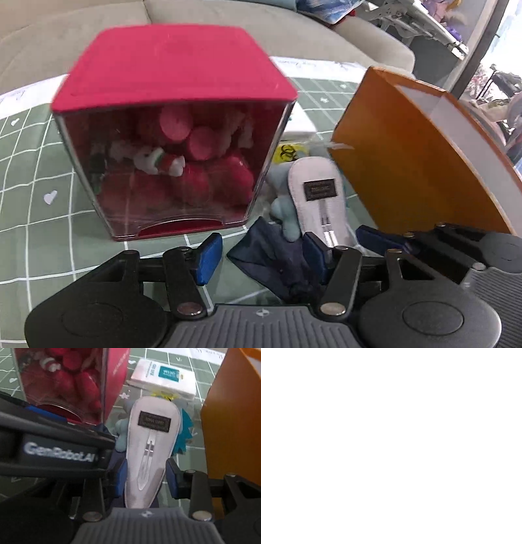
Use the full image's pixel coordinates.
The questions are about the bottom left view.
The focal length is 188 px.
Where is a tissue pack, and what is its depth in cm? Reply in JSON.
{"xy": [166, 377], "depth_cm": 27.3}
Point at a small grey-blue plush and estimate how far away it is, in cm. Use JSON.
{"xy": [122, 429], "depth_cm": 18.9}
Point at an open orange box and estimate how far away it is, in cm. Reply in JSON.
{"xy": [250, 425], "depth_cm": 12.7}
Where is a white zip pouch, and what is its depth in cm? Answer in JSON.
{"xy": [150, 450], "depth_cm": 17.8}
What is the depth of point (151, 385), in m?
0.262
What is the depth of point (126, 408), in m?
0.234
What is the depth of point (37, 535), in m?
0.041
